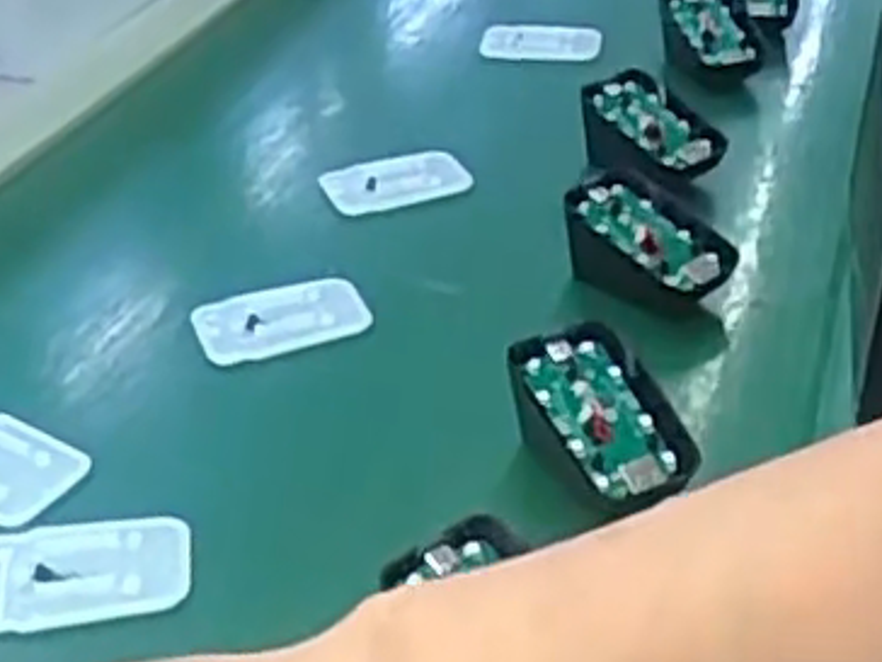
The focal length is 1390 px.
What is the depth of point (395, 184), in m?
0.677
